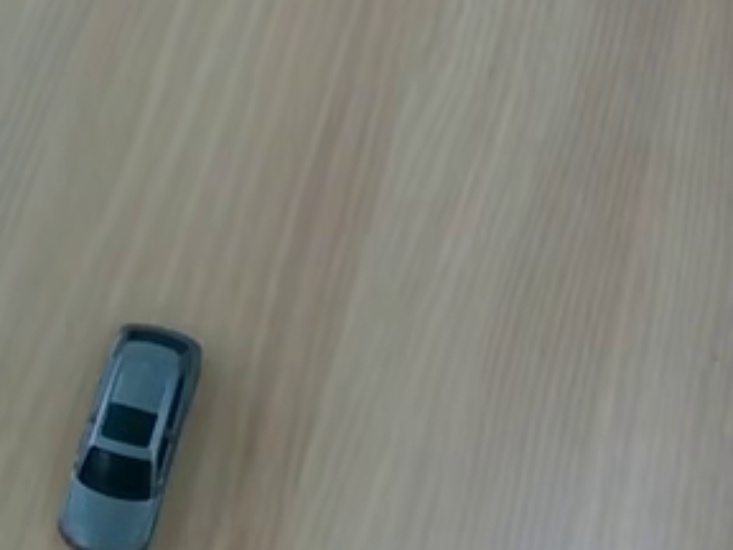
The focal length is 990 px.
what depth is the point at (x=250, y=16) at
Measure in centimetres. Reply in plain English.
The z-distance from the camera to the point at (x=250, y=16) is 33.2 centimetres.

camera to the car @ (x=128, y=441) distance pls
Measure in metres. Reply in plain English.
The car @ (x=128, y=441) is at a depth of 0.261 metres.

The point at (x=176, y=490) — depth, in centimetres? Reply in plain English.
Along the camera's viewing axis, the point at (x=176, y=490) is 28.0 centimetres out.

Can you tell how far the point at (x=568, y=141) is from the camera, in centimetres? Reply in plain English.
The distance between the lens and the point at (x=568, y=141) is 34.3 centimetres.

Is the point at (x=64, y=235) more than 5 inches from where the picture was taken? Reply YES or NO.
YES

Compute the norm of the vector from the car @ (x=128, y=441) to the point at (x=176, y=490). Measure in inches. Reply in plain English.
Measured in 3D, the distance from the car @ (x=128, y=441) to the point at (x=176, y=490) is 1.1 inches.

